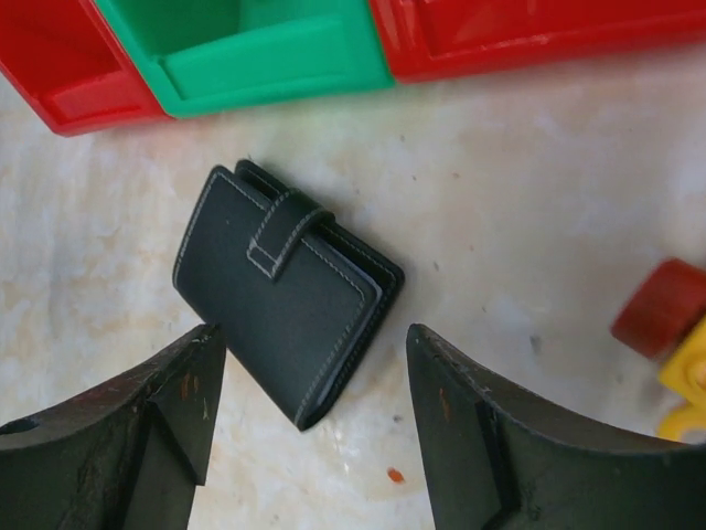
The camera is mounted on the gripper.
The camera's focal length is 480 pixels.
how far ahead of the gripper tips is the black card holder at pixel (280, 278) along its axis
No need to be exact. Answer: ~4 cm
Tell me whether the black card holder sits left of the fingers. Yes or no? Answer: Yes
